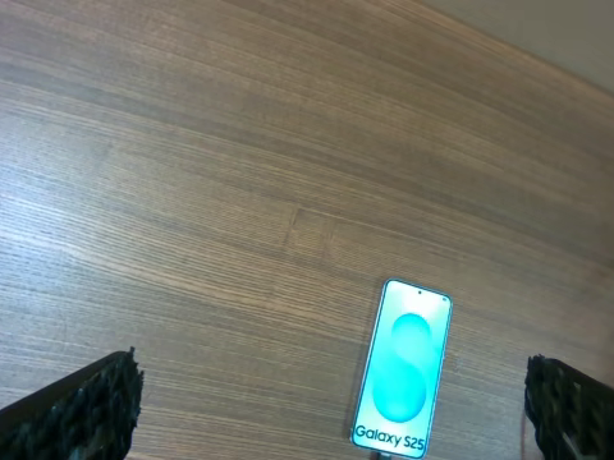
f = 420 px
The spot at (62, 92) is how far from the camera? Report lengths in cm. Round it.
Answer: approx. 37 centimeters
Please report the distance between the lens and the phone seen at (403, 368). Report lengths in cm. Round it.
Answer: approx. 36 centimeters
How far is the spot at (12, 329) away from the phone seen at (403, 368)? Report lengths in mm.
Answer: approx. 309 millimeters
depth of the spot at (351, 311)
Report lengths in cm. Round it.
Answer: approx. 37 centimeters
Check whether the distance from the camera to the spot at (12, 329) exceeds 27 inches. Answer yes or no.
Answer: no
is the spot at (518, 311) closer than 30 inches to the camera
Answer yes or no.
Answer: yes
